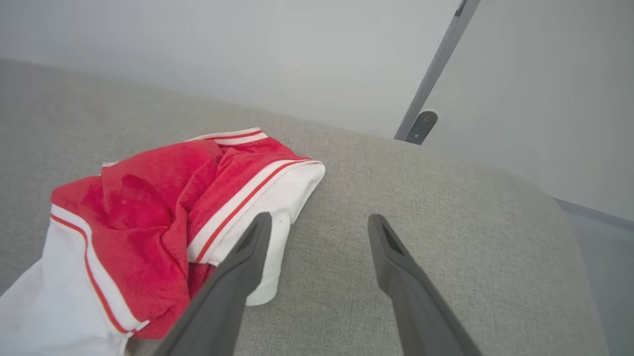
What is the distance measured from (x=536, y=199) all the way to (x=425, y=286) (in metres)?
0.366

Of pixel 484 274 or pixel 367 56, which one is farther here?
pixel 367 56

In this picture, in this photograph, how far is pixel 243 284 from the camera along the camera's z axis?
82 mm

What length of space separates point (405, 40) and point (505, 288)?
1.231 ft

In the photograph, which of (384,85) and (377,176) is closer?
(377,176)

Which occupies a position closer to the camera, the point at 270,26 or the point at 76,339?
the point at 76,339

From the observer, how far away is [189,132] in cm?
29.1

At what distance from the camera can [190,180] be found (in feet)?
0.687

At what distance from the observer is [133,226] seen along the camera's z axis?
7.37 inches

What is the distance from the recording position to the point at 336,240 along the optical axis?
0.242 m

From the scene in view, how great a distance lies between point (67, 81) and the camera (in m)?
0.325

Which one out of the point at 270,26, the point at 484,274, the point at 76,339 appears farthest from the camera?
the point at 270,26

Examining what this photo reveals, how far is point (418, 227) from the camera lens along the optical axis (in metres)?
0.264

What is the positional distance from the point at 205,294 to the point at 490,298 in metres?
0.276

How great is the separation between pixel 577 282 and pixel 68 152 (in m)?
0.580

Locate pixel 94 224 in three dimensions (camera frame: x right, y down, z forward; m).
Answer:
(-0.164, 0.036, 0.177)

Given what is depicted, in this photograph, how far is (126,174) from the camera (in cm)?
19.3

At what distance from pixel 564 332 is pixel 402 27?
1.428ft

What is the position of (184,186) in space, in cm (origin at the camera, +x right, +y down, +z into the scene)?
(-11.1, 0.8, 20.8)

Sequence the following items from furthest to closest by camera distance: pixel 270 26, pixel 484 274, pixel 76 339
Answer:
pixel 270 26 → pixel 484 274 → pixel 76 339

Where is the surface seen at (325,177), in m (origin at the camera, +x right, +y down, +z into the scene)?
(0.011, 0.001, 0.280)

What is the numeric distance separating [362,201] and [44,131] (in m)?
0.373

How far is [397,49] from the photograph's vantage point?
41.5cm
